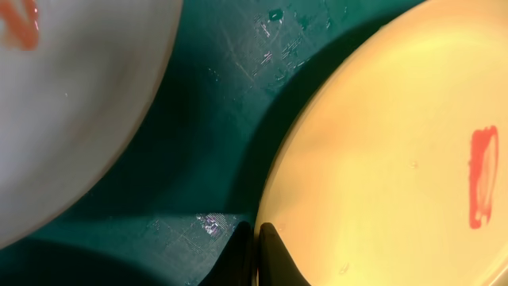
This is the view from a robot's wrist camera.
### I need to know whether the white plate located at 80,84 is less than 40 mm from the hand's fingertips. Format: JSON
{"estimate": false}

